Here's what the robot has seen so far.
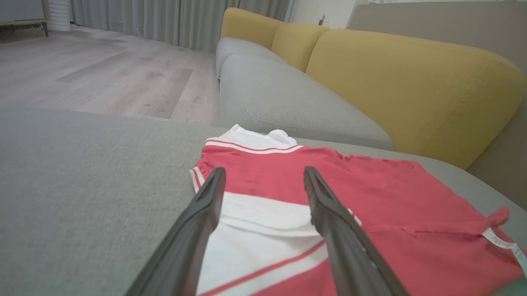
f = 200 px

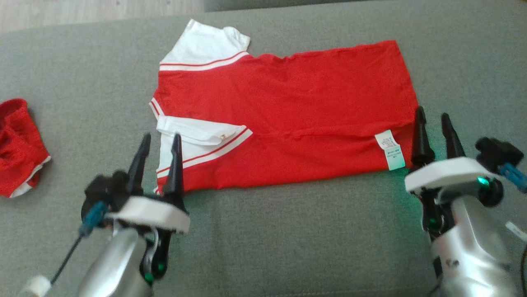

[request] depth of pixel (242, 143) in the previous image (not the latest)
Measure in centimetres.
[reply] around 30.4 centimetres
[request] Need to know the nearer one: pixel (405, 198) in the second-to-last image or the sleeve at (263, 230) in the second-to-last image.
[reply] the sleeve at (263, 230) in the second-to-last image
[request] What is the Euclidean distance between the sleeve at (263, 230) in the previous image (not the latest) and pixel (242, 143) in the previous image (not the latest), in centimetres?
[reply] around 16.1 centimetres
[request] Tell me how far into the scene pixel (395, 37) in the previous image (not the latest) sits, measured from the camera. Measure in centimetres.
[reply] around 84.4 centimetres
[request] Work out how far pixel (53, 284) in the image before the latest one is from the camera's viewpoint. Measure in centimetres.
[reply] around 11.7 centimetres
